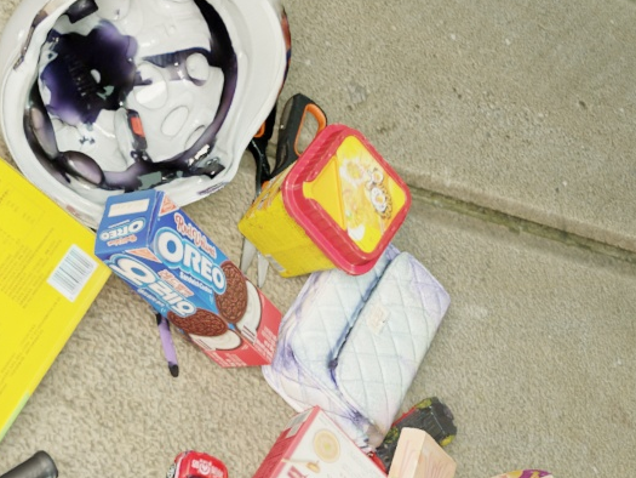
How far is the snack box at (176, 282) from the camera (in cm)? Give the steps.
Edges: (109, 197), (266, 365)
True span ≈ 19.2 cm
Span in the image = √((266 - 109)² + (365 - 197)²) = 230 px
Focal length ≈ 1110 px
Distance = focal length × true span / span in the image = 1110 × 19.2 / 230 = 92.7 cm
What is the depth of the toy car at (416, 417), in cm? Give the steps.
Edges: (374, 452), (453, 418)
True span ≈ 8.4 cm
Span in the image = √((453 - 374)² + (452 - 418)²) = 86 px
Distance = focal length × true span / span in the image = 1110 × 8.4 / 86 = 108.4 cm
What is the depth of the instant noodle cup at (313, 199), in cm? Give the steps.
Edges: (280, 275), (389, 165)
True span ≈ 14.3 cm
Span in the image = √((389 - 280)² + (275 - 165)²) = 155 px
Distance = focal length × true span / span in the image = 1110 × 14.3 / 155 = 102.4 cm
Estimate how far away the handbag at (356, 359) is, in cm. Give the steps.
Edges: (397, 249), (322, 410)
True span ≈ 16.8 cm
Span in the image = √((397 - 322)² + (410 - 249)²) = 178 px
Distance = focal length × true span / span in the image = 1110 × 16.8 / 178 = 104.8 cm
